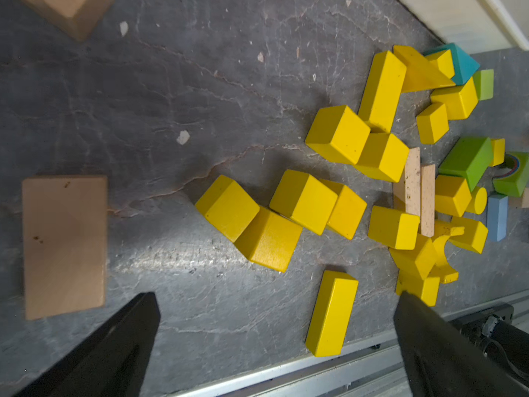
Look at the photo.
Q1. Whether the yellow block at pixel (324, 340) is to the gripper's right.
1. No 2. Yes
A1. 2. Yes

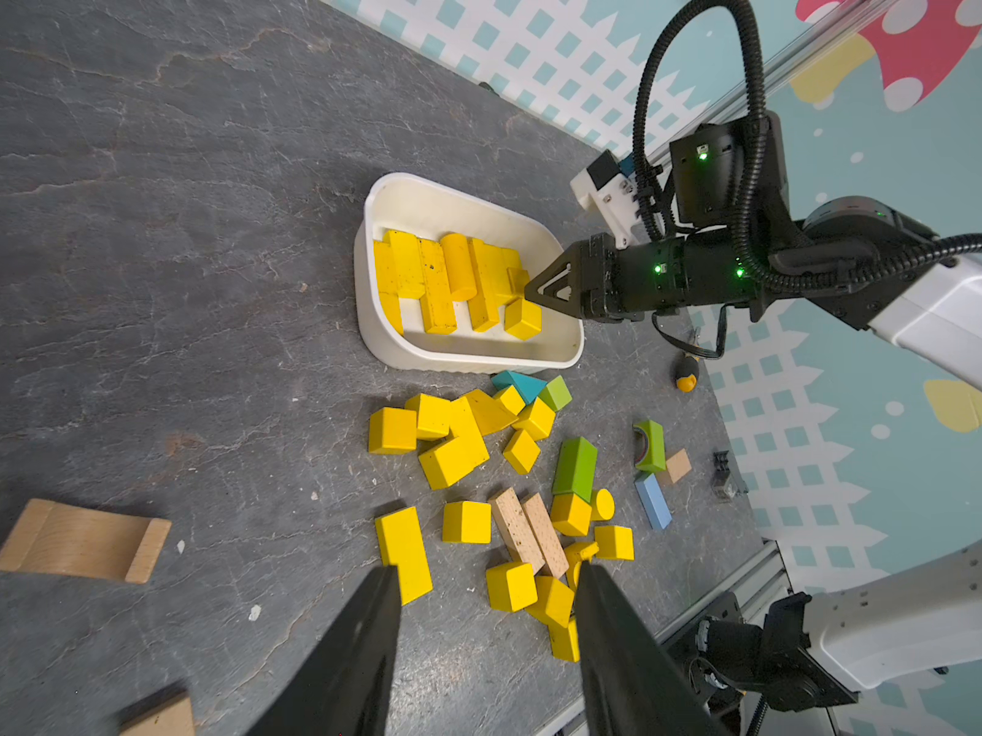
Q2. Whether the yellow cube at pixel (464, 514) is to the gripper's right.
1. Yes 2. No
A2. 2. No

